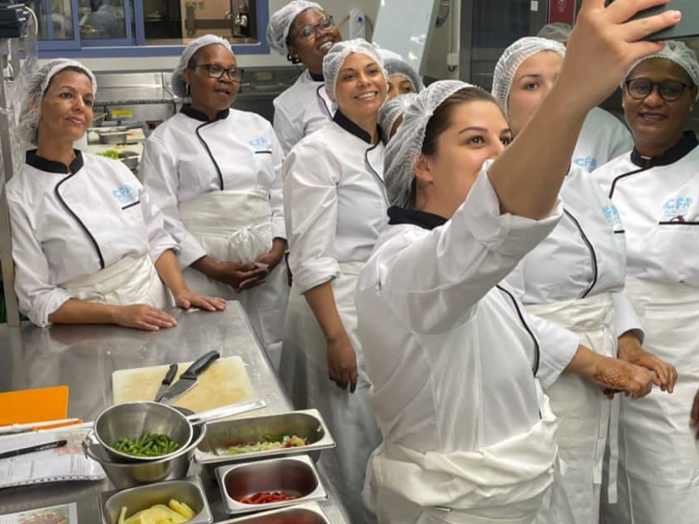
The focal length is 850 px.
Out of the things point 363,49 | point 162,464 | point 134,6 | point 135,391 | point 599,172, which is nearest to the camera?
point 162,464

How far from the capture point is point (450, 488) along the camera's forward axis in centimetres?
147

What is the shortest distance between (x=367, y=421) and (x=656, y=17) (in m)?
1.93

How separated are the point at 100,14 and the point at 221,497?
687cm

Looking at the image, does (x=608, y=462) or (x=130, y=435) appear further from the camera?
(x=608, y=462)

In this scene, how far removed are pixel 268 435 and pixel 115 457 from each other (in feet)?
1.03

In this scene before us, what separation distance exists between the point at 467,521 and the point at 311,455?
0.99 feet

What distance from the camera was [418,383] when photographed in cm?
144

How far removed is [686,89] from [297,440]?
1277 millimetres

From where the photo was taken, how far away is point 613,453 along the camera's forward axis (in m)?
2.06

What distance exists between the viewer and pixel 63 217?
2192 mm

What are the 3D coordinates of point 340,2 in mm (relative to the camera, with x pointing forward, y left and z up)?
(7288, 78, 2237)

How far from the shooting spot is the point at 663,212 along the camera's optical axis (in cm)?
205

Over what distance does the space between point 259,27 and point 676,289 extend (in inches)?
234

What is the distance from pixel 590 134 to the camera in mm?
2643

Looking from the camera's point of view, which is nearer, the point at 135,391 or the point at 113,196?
the point at 135,391

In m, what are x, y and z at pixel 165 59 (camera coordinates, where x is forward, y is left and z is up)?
(7.20, 1.55, 1.71)

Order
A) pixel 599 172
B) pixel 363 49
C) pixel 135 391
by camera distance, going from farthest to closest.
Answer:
pixel 363 49, pixel 599 172, pixel 135 391

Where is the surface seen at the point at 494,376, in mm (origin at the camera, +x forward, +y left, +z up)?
(1457, -250, -198)

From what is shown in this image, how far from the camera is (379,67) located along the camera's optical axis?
104 inches

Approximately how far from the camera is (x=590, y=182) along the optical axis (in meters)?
1.98

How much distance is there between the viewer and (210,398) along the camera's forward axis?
1849 mm

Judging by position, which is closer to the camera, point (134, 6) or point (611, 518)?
point (611, 518)
